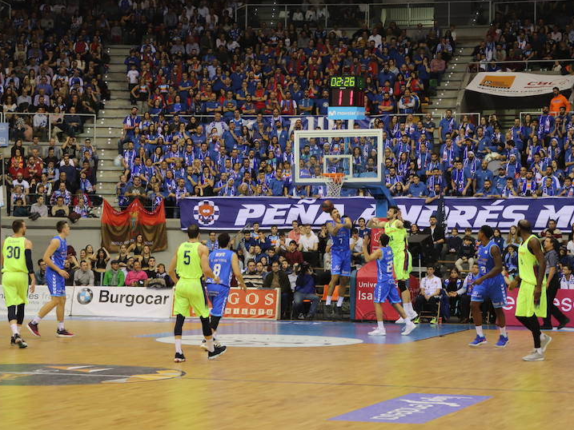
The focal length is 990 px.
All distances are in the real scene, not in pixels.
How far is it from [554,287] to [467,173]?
23.6 feet

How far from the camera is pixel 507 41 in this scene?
110 feet

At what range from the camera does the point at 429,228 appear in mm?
25287

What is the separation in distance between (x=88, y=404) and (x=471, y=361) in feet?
20.7

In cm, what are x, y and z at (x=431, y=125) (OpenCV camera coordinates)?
(424, -264, 2916)

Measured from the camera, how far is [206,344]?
1554 cm

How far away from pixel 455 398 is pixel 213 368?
398 cm

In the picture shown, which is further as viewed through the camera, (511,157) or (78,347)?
(511,157)

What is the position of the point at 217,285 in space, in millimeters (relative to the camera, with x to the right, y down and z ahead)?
(-1053, 1071, 14992)

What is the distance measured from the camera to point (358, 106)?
907 inches

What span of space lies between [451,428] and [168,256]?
20.5 m

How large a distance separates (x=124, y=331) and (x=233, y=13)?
20.5 metres

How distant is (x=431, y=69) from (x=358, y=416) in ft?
82.3

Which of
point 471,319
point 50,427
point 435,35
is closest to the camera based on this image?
point 50,427

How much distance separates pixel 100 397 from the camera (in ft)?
35.2

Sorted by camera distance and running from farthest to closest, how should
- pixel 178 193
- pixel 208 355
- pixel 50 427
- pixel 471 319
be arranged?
pixel 178 193, pixel 471 319, pixel 208 355, pixel 50 427

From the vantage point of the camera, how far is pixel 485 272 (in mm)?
16139

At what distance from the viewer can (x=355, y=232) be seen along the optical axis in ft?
83.6

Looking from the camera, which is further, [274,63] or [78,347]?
[274,63]

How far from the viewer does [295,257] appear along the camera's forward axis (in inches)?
986

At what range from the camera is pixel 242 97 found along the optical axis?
106ft

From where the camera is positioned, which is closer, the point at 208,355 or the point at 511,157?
the point at 208,355

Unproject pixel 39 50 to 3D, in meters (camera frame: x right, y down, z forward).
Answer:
(-8.67, -5.77, 34.71)
